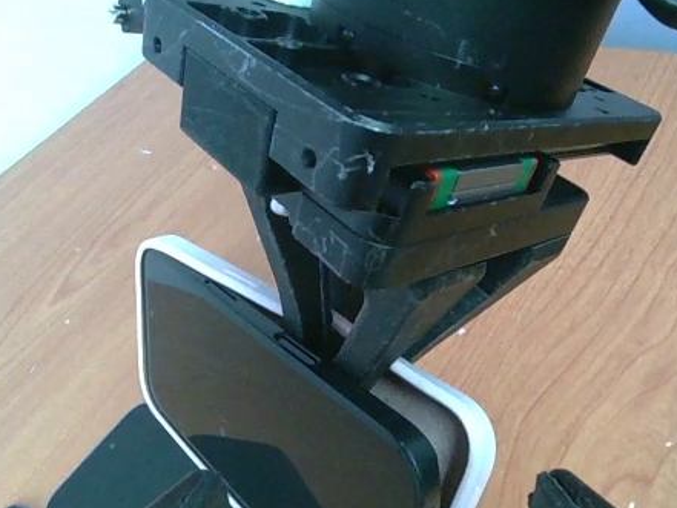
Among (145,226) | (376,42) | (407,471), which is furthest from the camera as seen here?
(145,226)

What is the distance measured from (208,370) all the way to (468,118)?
0.13 metres

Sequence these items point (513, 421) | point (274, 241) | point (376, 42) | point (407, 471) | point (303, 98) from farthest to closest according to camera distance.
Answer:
point (513, 421) > point (274, 241) > point (407, 471) > point (376, 42) > point (303, 98)

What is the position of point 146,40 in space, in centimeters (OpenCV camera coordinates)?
(-3.5, -3.9, 11.4)

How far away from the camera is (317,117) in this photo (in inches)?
3.29

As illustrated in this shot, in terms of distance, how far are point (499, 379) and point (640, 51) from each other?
28.4 cm

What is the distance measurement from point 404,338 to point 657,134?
1.007 feet

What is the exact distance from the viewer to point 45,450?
1.050 ft

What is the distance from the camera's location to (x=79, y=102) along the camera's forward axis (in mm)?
595

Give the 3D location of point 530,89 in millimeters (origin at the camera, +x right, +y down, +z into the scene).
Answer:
(33, -29, 104)

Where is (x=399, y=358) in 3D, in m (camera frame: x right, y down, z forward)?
(0.016, 0.026, 0.151)

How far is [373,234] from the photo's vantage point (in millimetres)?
91

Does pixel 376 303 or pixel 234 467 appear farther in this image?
pixel 234 467

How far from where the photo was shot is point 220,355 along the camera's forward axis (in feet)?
0.60

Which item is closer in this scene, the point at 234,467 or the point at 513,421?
the point at 234,467

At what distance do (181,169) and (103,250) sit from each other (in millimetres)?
88

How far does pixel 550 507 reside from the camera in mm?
81

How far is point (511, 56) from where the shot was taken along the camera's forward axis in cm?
10.0

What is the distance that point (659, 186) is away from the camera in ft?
1.08

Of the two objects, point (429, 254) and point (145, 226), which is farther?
point (145, 226)

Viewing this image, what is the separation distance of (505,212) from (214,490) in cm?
6.8

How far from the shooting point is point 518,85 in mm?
103

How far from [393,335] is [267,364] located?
2.09 inches
